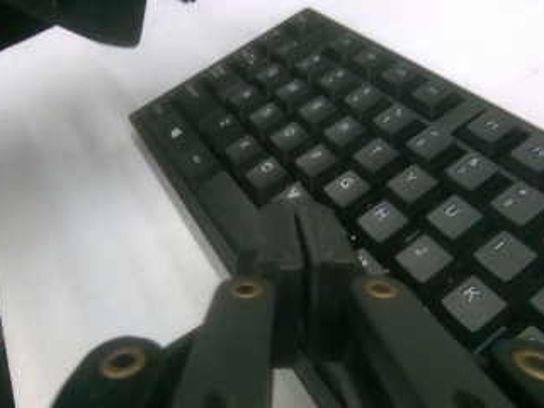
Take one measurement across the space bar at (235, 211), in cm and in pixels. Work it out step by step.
True span ≈ 1.6 cm
Edge pixels: (216, 225), (250, 202)
Span in the image = sqrt((250 - 216)^2 + (225 - 202)^2) = 41 px
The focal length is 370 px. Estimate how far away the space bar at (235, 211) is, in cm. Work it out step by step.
Depth = focal length * true span / span in the image = 370 * 1.6 / 41 = 14.4 cm
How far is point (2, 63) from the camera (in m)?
0.309
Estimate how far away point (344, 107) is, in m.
0.169
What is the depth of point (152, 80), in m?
0.246
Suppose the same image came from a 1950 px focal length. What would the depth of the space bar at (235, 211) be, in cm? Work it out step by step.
Depth = focal length * true span / span in the image = 1950 * 1.6 / 41 = 76.1 cm
